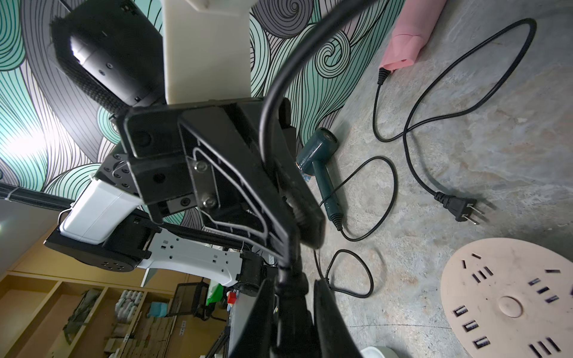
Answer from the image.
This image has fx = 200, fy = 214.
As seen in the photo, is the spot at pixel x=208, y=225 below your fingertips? No.
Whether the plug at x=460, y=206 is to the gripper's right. Yes
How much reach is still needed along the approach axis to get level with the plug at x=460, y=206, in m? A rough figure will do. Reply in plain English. The approach-axis offset between the TCP and the plug at x=460, y=206 is 0.13m.
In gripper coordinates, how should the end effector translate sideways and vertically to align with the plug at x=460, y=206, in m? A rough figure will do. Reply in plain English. To line the gripper up with the plug at x=460, y=206 in its own frame, it should move 0.20m to the right and 0.05m down.
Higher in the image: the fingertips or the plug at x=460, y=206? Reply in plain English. The plug at x=460, y=206 is higher in the image.
